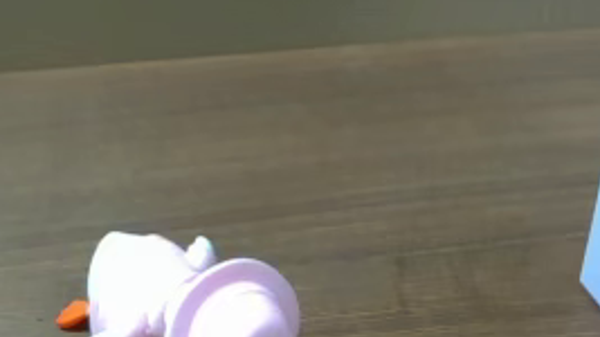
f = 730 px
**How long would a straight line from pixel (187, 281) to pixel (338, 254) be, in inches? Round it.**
I'd say 4 inches.

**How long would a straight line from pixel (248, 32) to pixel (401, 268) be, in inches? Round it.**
I'd say 12 inches.

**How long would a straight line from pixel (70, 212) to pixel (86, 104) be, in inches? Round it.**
I'd say 6 inches.

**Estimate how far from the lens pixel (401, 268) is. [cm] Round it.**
I'd say 38 centimeters.

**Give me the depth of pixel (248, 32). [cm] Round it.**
The depth is 61 centimeters.

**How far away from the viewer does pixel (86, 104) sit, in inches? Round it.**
It's 22 inches away.

